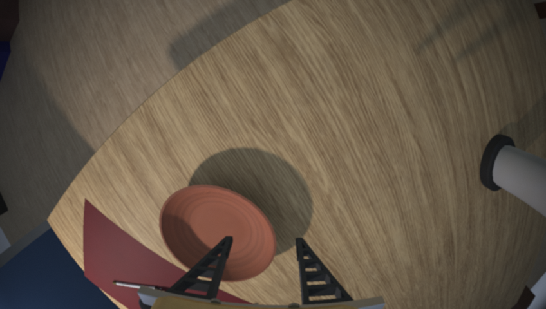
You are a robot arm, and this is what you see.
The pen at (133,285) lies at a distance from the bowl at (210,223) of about 263 millimetres.
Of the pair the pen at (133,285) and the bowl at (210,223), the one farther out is the pen.
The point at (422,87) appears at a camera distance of 207 millimetres.
